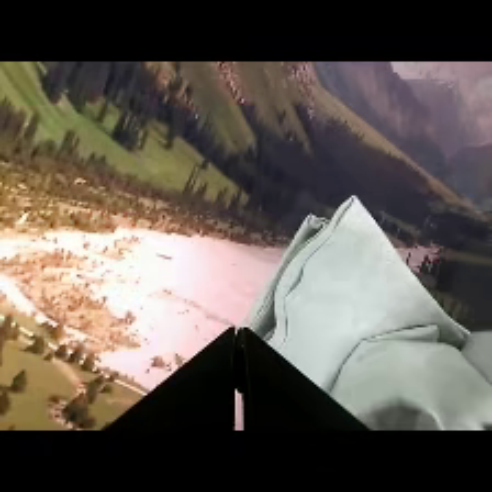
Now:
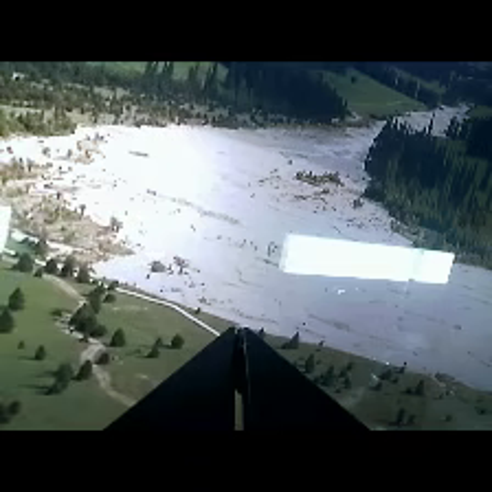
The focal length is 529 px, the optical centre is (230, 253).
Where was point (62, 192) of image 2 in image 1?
[90, 282]
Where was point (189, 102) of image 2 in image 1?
[215, 218]
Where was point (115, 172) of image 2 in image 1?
[140, 270]
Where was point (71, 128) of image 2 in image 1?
[112, 228]
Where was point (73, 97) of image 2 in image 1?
[120, 203]
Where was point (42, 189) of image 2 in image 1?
[74, 278]
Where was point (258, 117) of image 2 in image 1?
[268, 237]
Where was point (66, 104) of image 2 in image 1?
[113, 208]
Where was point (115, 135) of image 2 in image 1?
[147, 238]
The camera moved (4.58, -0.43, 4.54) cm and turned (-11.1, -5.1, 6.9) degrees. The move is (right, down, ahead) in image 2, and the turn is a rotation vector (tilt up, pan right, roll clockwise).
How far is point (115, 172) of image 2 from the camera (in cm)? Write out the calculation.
In image 1: (140, 270)
Lens distortion: small
Without the rotation = (140, 270) rotated by (11.1, 5.1, -6.9) degrees = (184, 175)
Shift in x = 184 − 115 = 69 px
Pixels from centre = 184 − 230 = -46 px
Depth = (focal length × move right − pixels from centre × move ahead) / shift = (529 × 4.58 − (-46) × 4.54) / 69 = (2422.82 − (-208.84)) / 69 = 2631.66 / 69 = 38.1 cm
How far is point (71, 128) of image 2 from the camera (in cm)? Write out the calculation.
In image 1: (112, 228)
Lens distortion: small
Without the rotation = (112, 228) rotated by (11.1, 5.1, -6.9) degrees = (150, 136)
Shift in x = 150 − 71 = 79 px
Pixels from centre = 150 − 230 = -80 px
Depth = (focal length × move right − pixels from centre × move ahead) / shift = (529 × 4.58 − (-80) × 4.54) / 79 = (2422.82 − (-363.2)) / 79 = 2786.02 / 79 = 35.3 cm
